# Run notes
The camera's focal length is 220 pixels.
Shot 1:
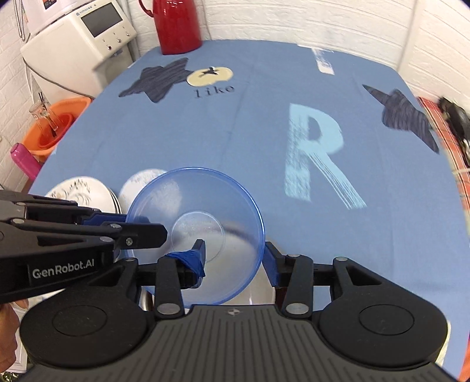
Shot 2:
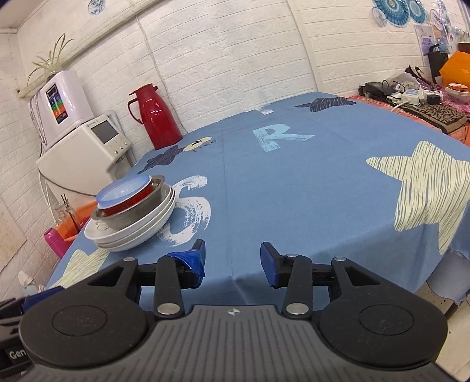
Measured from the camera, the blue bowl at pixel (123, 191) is 33.4 cm away.
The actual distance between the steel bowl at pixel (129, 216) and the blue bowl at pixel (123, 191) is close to 5.8 cm.
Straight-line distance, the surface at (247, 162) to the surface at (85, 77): 103.7 cm.
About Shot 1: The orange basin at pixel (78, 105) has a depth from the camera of 65.0 cm.
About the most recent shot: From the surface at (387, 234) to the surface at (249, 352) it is 22.8 cm.
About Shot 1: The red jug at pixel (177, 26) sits 51.0 cm from the camera.
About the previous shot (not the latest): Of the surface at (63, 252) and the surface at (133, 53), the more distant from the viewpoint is the surface at (133, 53).
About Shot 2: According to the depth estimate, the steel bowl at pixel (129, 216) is 30.1 cm from the camera.
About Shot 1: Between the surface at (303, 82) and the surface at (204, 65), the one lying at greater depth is the surface at (204, 65).
